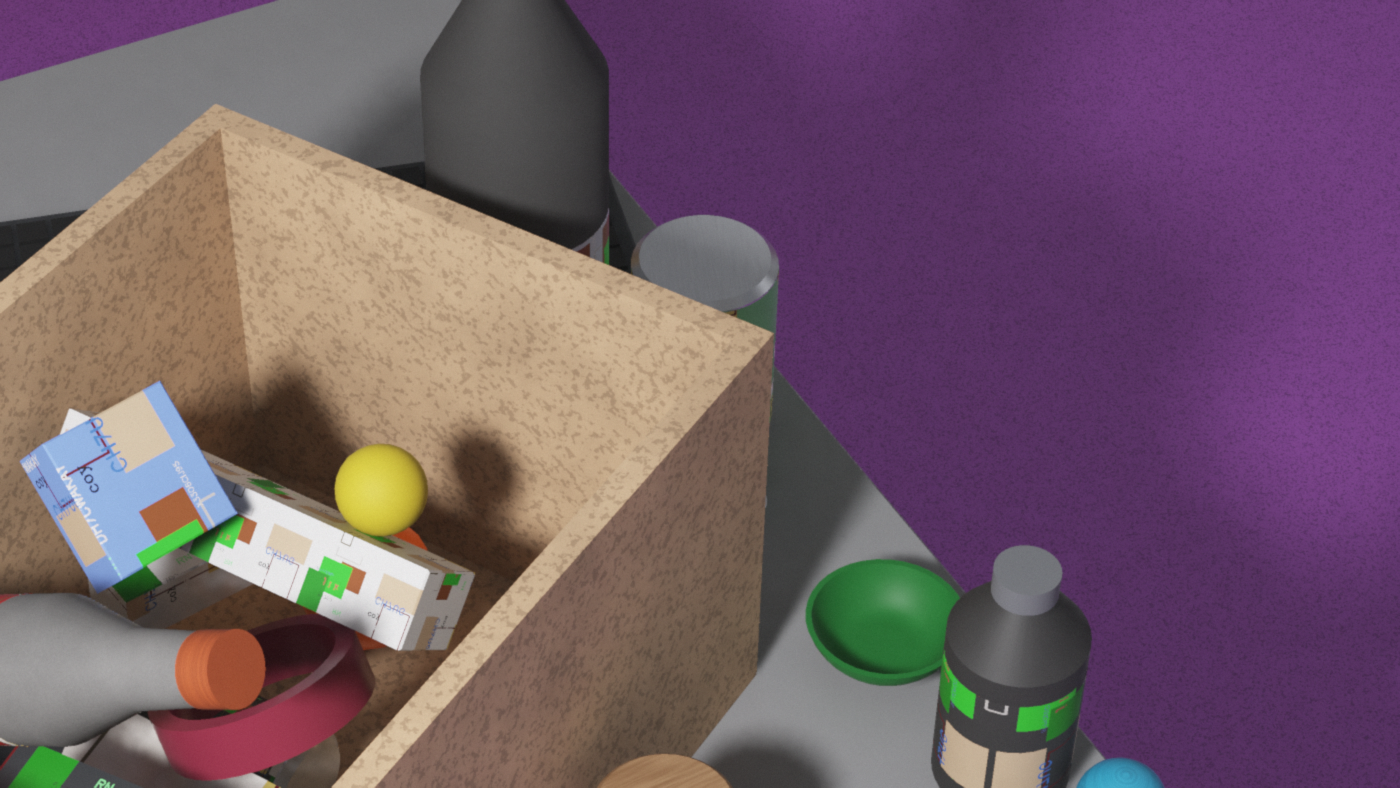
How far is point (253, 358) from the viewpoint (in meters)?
1.440

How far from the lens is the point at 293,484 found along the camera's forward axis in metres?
1.483

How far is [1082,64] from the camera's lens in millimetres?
2816

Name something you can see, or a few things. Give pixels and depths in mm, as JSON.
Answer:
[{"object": "box", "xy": [128, 486], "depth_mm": 1208}, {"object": "ball", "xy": [381, 489], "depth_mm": 1232}]

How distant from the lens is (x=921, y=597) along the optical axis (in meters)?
1.420

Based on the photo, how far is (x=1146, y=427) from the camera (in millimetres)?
2446

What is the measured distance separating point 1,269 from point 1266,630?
3.637 feet

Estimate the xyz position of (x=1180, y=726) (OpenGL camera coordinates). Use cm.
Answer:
(36.4, -25.2, -220.7)

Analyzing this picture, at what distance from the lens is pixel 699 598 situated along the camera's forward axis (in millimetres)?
1290

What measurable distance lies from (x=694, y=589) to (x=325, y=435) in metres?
0.256

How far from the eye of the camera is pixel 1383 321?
2.550m

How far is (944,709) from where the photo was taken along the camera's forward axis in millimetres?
1319

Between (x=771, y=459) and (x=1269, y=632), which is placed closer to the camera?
(x=771, y=459)

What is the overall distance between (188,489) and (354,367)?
0.638 ft

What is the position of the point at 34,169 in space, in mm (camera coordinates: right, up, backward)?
(-381, 128, -1668)

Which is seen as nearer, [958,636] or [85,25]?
[958,636]

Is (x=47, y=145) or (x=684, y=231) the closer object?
(x=684, y=231)

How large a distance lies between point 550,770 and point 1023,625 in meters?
0.219
